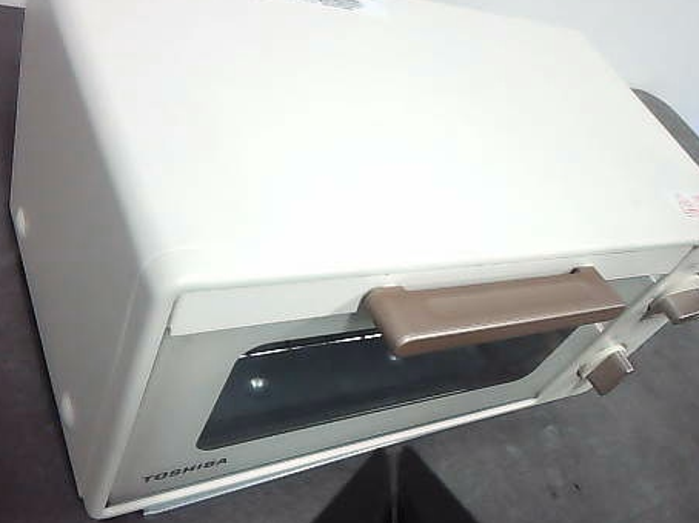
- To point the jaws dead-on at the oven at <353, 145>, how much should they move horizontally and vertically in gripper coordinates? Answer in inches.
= 0.7 left / 1.1 up
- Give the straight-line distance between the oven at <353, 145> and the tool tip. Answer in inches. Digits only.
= 7.8
